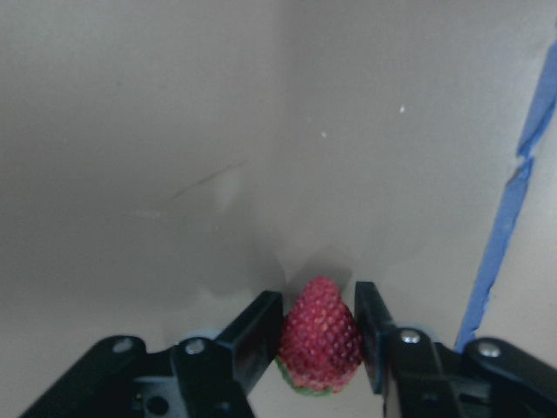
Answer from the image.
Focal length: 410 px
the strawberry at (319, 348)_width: 3 centimetres.
